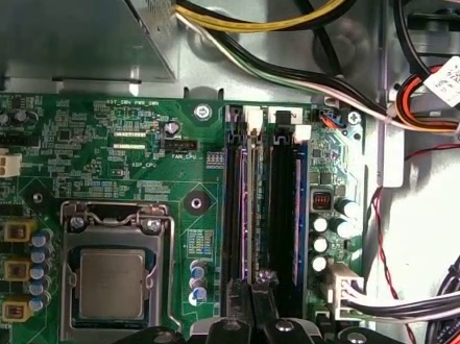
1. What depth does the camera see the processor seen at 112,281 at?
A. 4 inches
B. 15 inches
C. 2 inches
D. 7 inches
D
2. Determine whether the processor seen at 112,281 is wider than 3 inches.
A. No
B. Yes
A
